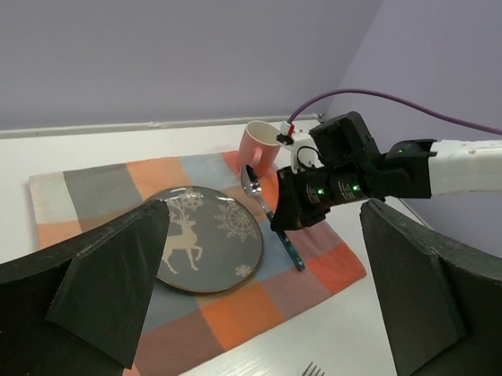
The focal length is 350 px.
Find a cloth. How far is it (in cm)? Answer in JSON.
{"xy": [189, 328], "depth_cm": 46.3}
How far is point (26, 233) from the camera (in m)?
0.481
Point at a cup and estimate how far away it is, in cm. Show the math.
Pixel: (259, 151)
Edge pixels: (241, 142), (276, 154)
Span in pixels = sqrt((276 - 241)^2 + (154 - 142)^2) = 37 px
True span ≈ 7.4 cm
Depth = focal length * true span / span in pixels = 350 * 7.4 / 37 = 70.0 cm
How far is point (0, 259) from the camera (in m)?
0.444
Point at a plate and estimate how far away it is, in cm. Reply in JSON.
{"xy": [215, 241], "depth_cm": 58.0}
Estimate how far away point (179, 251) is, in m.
0.541
